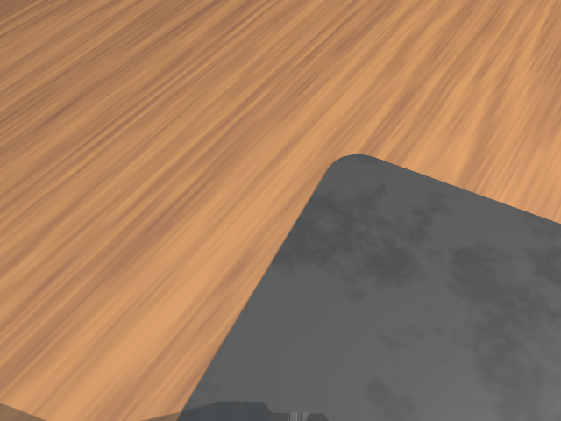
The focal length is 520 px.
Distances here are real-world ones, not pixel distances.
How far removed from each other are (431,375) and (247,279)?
59 millimetres

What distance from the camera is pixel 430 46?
0.224 metres

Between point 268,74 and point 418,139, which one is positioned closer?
point 418,139

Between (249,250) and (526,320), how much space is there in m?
0.084

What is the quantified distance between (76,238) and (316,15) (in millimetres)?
147

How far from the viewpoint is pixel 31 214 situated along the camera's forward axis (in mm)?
171

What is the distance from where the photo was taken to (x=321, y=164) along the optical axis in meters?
0.183

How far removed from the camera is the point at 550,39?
0.743 ft

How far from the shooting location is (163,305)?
0.151 m

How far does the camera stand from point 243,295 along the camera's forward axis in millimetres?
153

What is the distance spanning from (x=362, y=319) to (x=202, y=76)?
121 mm

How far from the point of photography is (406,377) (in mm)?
137

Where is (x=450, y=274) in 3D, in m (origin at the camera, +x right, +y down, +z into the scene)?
(0.052, 0.020, 0.156)

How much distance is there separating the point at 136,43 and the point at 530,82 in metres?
0.168

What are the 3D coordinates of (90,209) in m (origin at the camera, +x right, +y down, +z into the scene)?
(-0.063, 0.000, 0.172)

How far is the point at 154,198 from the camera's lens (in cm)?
17.5

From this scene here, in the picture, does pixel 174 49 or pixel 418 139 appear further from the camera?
pixel 174 49

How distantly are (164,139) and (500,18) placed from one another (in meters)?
0.164

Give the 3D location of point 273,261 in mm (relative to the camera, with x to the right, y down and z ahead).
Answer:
(-2, 16, 159)

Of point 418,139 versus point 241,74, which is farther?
point 241,74

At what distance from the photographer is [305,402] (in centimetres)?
13.4
